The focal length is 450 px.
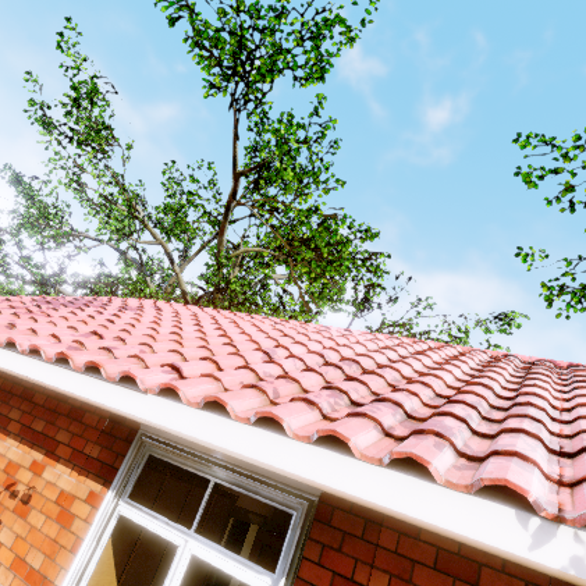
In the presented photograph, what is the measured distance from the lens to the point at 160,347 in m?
5.40

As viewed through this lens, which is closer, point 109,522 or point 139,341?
point 109,522

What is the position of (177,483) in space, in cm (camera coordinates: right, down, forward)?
(-129, 210, 500)

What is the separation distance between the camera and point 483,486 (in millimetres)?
2663

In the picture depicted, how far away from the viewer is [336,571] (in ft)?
10.4

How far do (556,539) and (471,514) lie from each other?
0.39 m

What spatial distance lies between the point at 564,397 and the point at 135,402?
4.42 m

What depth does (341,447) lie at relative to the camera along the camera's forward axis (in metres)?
3.05

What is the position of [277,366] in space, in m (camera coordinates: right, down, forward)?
(-0.18, 0.80, 4.91)

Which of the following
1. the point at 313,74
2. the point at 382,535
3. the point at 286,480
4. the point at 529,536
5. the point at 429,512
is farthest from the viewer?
the point at 313,74

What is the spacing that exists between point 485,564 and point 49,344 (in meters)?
4.44

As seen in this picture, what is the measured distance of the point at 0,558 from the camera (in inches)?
170

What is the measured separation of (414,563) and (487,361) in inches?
199

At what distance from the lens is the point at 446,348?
775 cm

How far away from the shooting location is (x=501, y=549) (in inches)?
92.6

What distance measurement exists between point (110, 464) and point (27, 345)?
171 cm

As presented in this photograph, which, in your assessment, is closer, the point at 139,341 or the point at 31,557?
the point at 31,557

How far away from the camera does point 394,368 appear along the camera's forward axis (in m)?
5.32

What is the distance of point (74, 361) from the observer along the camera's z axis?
4.41 meters

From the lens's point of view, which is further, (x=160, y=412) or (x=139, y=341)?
(x=139, y=341)

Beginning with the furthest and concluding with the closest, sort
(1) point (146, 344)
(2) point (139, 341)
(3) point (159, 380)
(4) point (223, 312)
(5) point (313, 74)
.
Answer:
(5) point (313, 74) > (4) point (223, 312) > (2) point (139, 341) > (1) point (146, 344) > (3) point (159, 380)

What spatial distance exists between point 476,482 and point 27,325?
5826 millimetres

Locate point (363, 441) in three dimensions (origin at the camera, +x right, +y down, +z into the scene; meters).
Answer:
(0.46, 0.97, 2.97)
